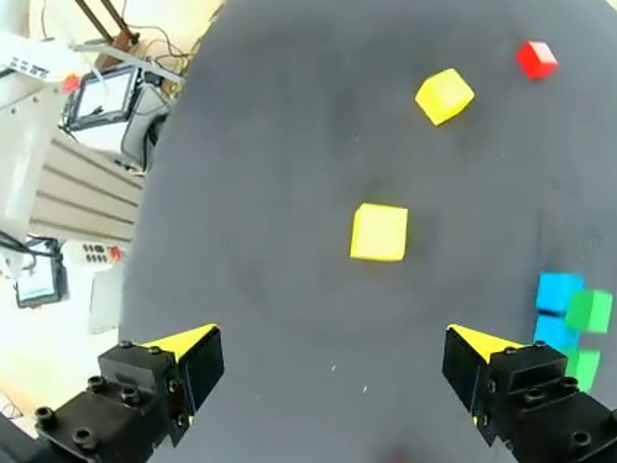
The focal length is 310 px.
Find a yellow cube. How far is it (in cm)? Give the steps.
Location: (379, 234)
Opposite edges: (376, 260), (382, 205)
Span in the image = sqrt((382 - 376)**2 + (260 - 205)**2) = 55 px
Actual span ~ 3.4 cm
Depth = focal length * actual span / span in the image = 310 * 3.4 / 55 = 19.2 cm
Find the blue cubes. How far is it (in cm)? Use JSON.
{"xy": [557, 292], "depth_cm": 20.0}
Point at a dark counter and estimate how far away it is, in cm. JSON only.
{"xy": [307, 57], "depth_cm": 23.3}
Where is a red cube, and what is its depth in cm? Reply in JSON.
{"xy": [535, 57], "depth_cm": 23.6}
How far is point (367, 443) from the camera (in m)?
0.19
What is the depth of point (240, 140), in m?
0.22
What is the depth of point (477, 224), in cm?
22.2
